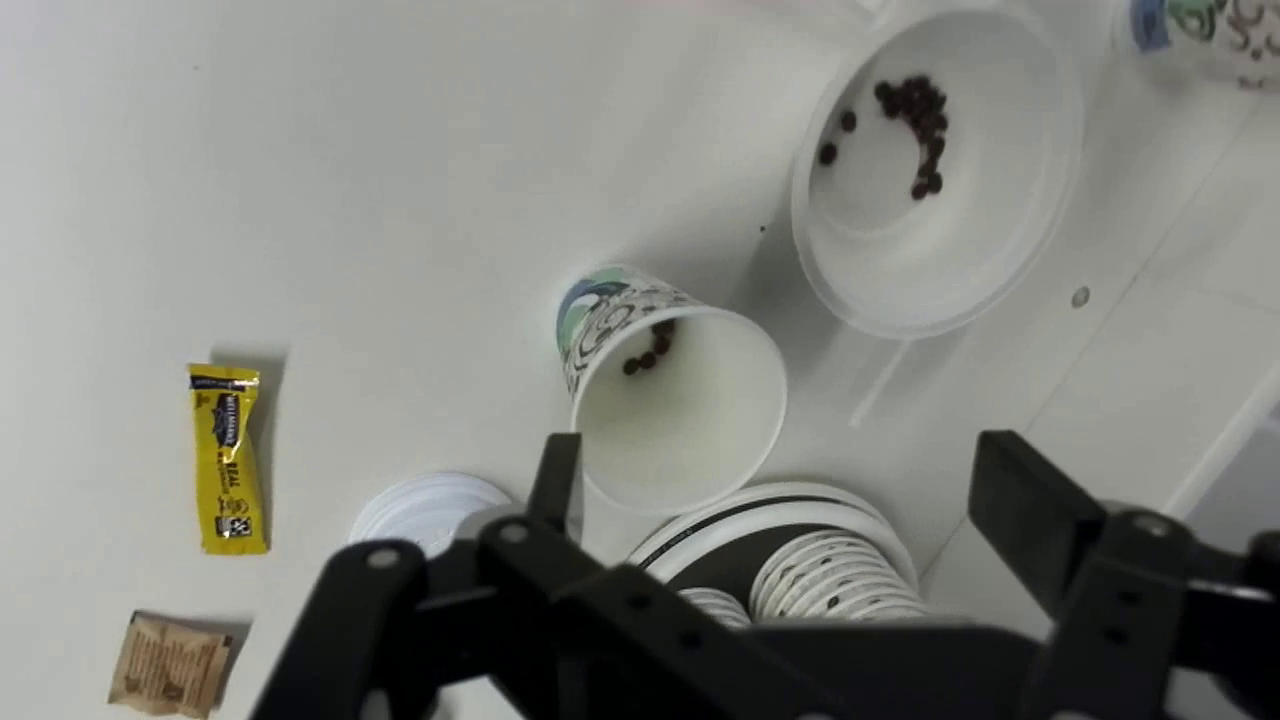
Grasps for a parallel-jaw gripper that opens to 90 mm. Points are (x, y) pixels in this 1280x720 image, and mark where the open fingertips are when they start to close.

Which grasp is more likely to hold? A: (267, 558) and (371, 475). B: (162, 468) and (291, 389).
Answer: B

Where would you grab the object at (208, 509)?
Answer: [[171, 463], [285, 462]]

